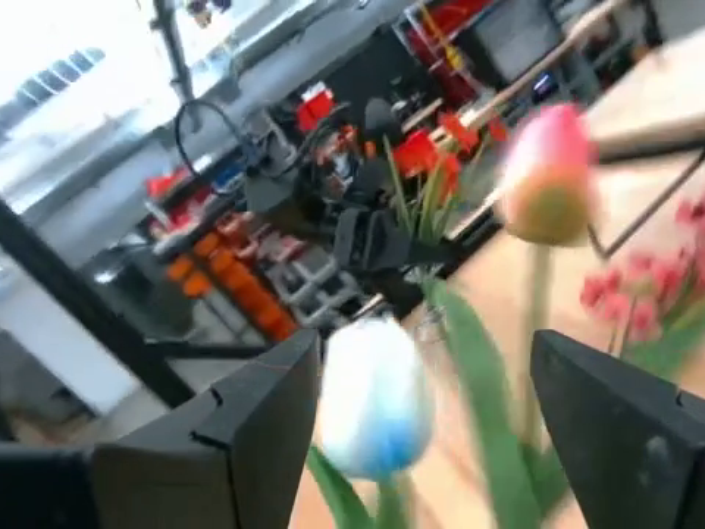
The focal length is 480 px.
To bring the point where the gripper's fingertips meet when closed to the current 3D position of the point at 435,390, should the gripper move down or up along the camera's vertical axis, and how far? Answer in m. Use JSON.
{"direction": "down", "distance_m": 0.129}

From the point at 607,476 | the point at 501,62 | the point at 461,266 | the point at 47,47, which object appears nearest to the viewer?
the point at 607,476

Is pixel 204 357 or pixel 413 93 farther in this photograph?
pixel 413 93

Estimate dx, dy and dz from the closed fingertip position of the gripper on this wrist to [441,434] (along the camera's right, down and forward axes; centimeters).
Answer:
(7.5, 15.5, 37.2)

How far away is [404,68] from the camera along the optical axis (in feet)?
15.917

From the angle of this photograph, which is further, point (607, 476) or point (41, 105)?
point (41, 105)

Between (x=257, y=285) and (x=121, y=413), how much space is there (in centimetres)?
321.1

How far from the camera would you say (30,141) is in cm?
394.4

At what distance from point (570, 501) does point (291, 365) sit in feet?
1.072

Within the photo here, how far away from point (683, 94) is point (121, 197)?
516.7 centimetres

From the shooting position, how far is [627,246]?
52.5 centimetres

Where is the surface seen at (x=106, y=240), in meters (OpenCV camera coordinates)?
(-2.458, -0.243, 4.870)

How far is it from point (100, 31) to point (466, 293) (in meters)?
3.888

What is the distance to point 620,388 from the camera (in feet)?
0.235

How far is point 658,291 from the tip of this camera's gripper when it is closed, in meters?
0.402

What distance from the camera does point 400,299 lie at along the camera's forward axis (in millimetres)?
781

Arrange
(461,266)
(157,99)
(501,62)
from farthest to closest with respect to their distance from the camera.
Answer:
(157,99)
(501,62)
(461,266)

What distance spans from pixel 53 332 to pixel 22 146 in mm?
1891

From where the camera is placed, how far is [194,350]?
0.711 m

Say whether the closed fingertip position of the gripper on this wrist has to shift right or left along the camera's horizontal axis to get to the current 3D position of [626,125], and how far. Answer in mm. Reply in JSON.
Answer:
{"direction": "right", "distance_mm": 226}

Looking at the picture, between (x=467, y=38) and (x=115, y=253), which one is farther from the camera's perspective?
(x=115, y=253)

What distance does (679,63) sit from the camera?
441 millimetres

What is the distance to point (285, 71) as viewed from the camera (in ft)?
15.913

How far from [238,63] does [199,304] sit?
304.3cm

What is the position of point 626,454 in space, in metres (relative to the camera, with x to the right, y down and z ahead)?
(0.042, 0.029, 0.069)

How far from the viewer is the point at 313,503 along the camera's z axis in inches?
21.09

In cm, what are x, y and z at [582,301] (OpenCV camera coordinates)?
(24.9, 4.0, 49.8)
